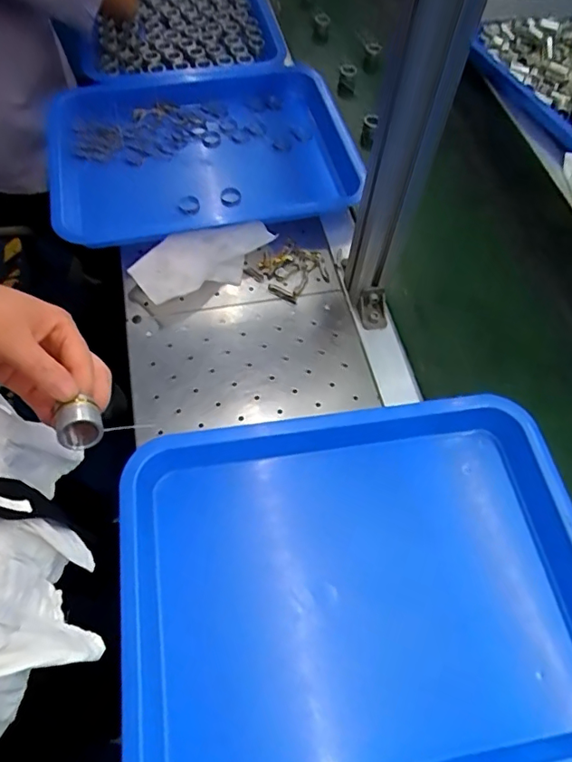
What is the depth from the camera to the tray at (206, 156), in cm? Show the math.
Opposite edges: (47, 175), (348, 130)
Physical size across the view ≈ 39.8 cm
Size in pixels = √((348 − 47)² + (175 − 130)²) = 304 px
Focal length ≈ 530 px
Depth = focal length × physical size ÷ size in pixels = 530 × 39.8 ÷ 304 = 69.4 cm
